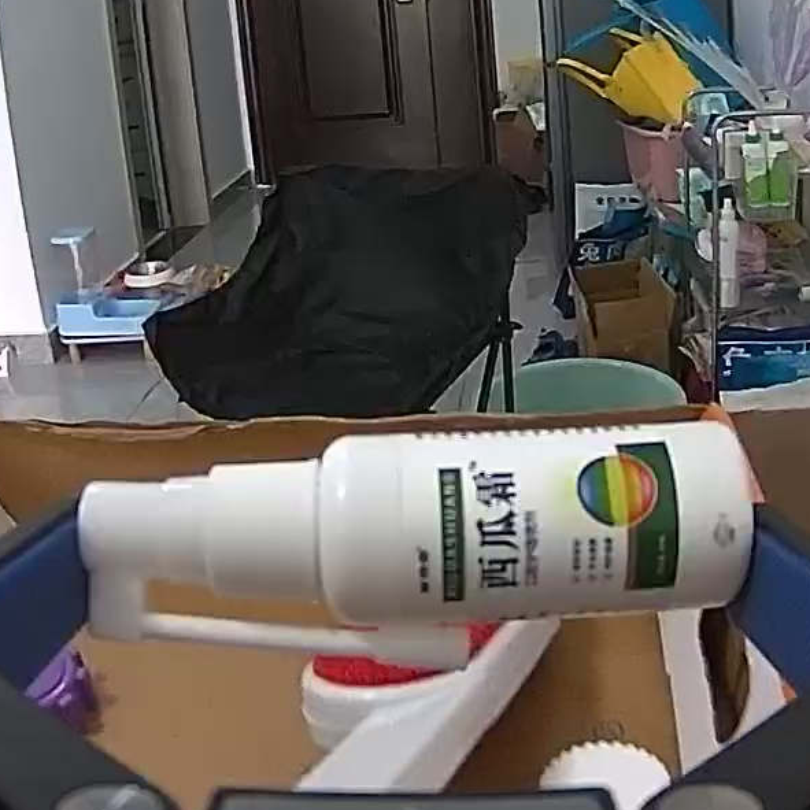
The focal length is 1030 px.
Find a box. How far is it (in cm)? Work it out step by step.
Location: (628, 307)
Edge pixels: (577, 315), (672, 315)
Span in pixels = 672 - 577 = 95 px
True span ≈ 20.6 cm
Depth = focal length · true span / span in pixels = 1030 · 20.6 / 95 = 223.3 cm
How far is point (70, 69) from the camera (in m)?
3.001
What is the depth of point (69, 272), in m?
2.897
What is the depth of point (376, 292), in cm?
168.3
